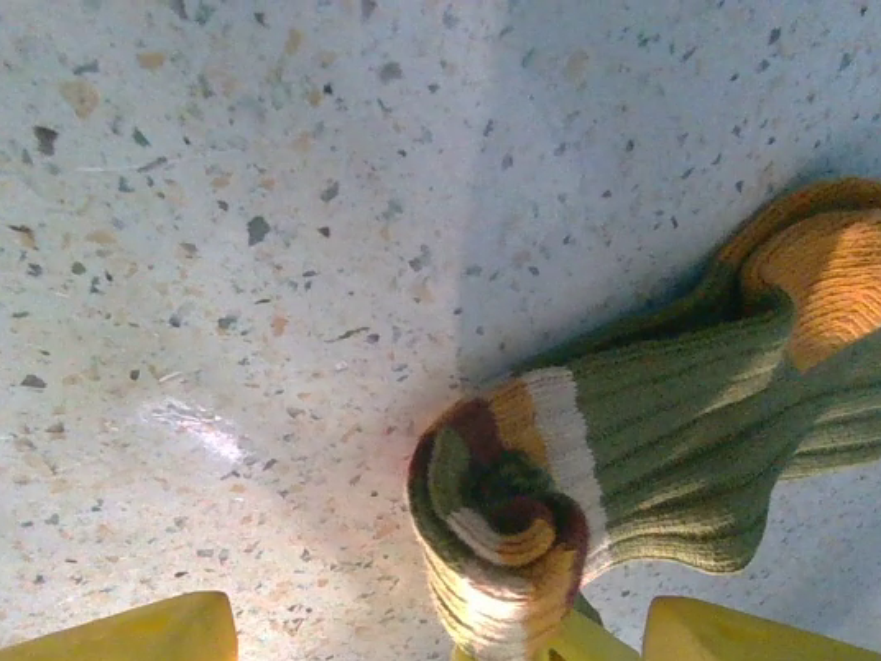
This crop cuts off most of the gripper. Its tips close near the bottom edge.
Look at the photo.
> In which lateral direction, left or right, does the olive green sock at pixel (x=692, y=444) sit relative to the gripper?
right
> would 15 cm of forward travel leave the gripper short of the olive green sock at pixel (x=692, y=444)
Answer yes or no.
no
